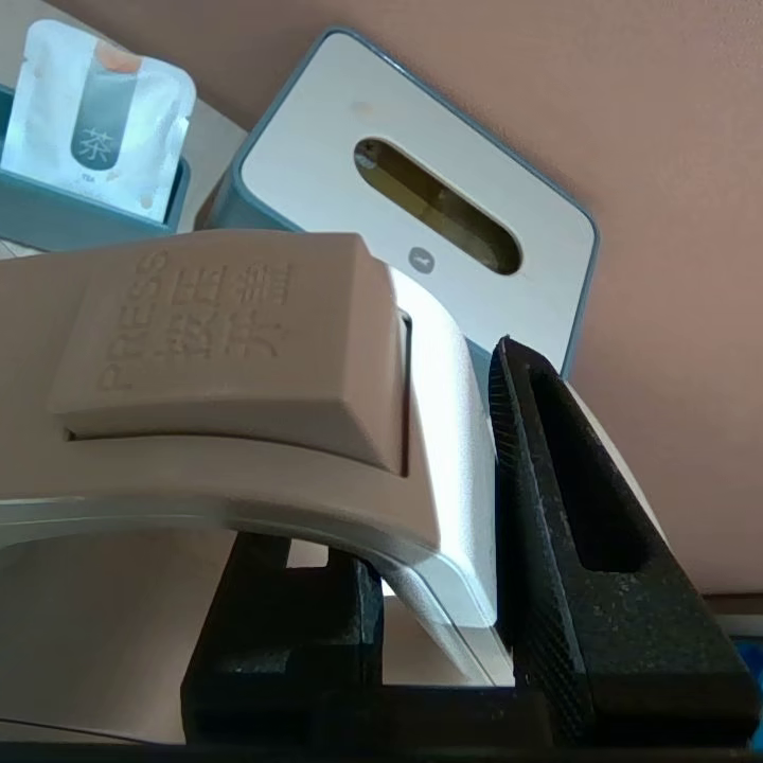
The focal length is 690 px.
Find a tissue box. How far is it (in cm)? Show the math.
Location: (366, 160)
Edges: (263, 118), (583, 307)
Span in pixels = √((583 − 263)² + (307 − 118)²) = 372 px
Real span ≈ 16.5 cm
Depth = focal length × real span ÷ span in pixels = 690 × 16.5 ÷ 372 = 30.6 cm
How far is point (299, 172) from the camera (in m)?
0.271
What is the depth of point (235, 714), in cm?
7.0
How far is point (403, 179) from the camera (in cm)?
29.7
